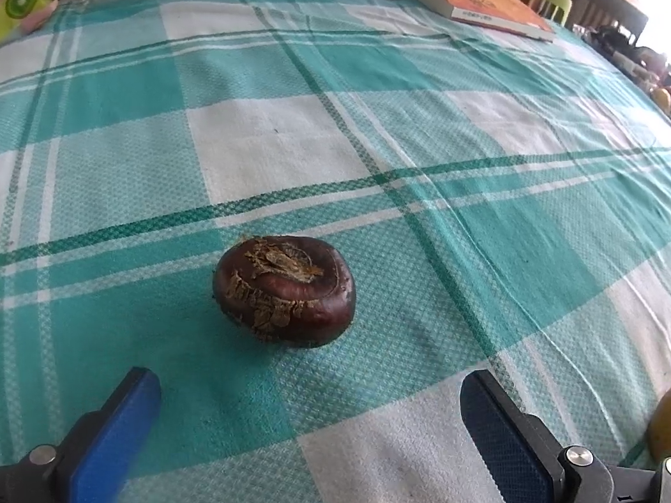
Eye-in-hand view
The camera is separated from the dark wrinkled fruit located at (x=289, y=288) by 115 mm.
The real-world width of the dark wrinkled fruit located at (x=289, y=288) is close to 44 mm.
